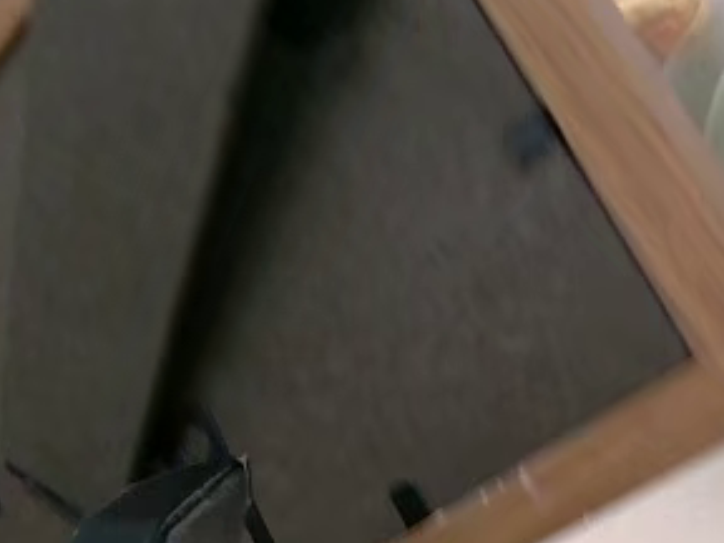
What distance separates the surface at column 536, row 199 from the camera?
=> 12.4 centimetres
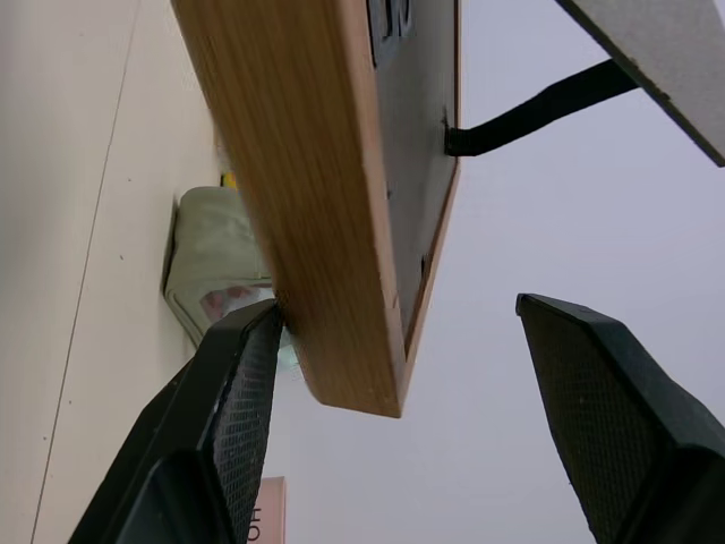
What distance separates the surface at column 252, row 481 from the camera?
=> 7.3 centimetres
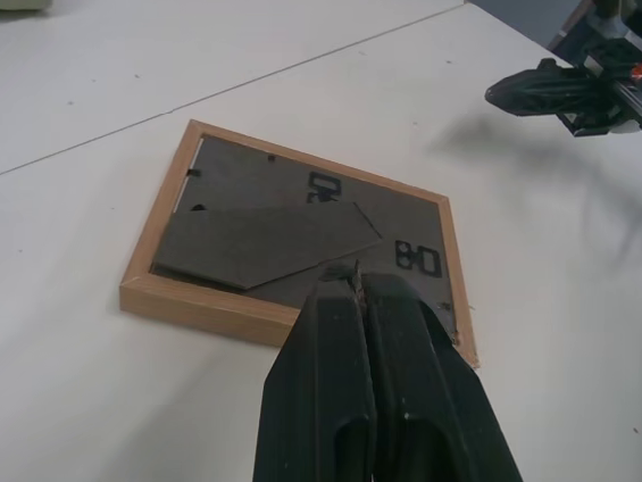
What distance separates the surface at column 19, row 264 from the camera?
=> 18.5 centimetres
